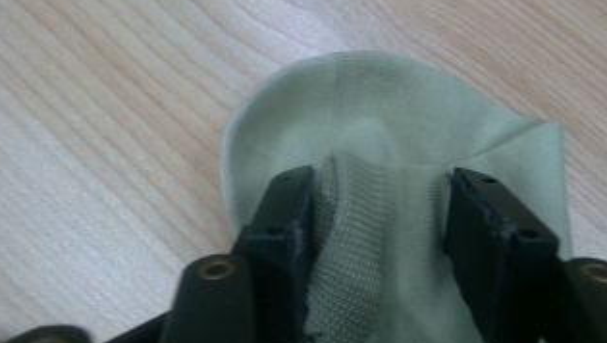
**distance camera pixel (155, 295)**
roughly 10.9 centimeters

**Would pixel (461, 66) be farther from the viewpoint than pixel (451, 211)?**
yes

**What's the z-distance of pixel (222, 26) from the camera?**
roughly 12.8 centimeters

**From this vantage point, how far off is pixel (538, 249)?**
roughly 6.6 centimeters

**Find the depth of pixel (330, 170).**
roughly 9.7 centimeters

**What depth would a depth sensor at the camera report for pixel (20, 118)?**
roughly 12.2 centimeters

